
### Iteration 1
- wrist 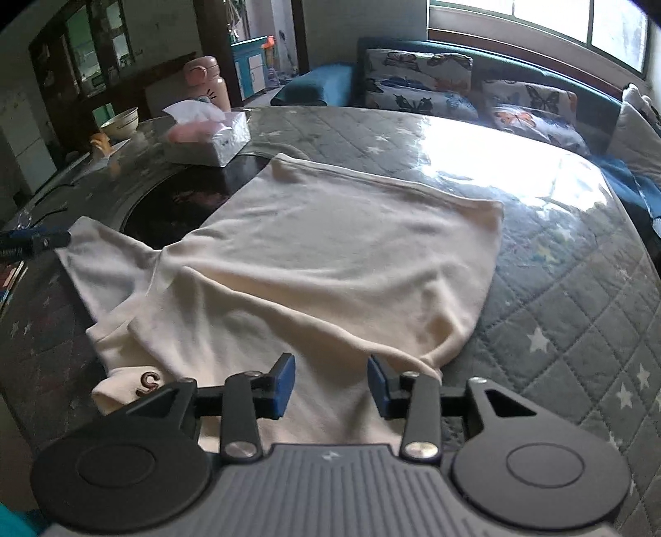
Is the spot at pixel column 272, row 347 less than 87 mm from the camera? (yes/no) no
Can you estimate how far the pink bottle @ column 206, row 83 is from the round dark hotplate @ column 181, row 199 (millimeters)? About 275 mm apart.
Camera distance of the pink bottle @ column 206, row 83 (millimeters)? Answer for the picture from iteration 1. About 442 mm from the camera.
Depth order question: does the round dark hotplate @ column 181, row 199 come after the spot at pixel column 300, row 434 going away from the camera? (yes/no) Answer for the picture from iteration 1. yes

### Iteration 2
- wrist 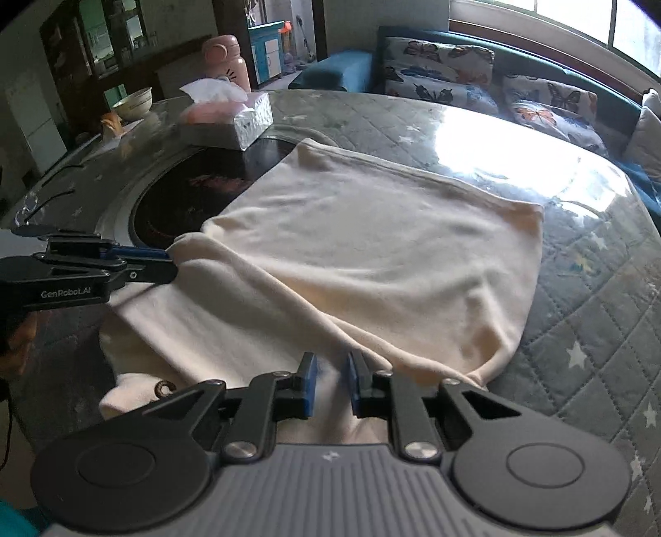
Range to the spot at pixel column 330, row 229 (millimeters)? The camera is 251 mm from the spot at pixel column 330, row 229.
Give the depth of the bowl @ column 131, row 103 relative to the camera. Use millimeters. The depth is 557 mm.
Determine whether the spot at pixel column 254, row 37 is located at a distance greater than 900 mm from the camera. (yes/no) yes
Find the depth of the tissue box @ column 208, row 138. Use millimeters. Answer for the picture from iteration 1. 367 mm, roughly.
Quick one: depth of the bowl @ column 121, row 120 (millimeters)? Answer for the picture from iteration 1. 584 mm from the camera.
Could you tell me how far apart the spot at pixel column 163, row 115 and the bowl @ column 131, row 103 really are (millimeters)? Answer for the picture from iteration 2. roughly 145 mm
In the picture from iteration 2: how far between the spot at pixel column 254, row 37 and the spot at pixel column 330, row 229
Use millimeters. Somewhere around 3162 mm.
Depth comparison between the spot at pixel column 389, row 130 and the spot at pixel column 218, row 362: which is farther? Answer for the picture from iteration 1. I think the spot at pixel column 389, row 130.
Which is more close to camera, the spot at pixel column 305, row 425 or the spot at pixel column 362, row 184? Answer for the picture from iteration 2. The spot at pixel column 305, row 425, by the look of it.
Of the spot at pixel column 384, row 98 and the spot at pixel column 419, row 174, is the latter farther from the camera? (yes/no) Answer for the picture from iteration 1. no
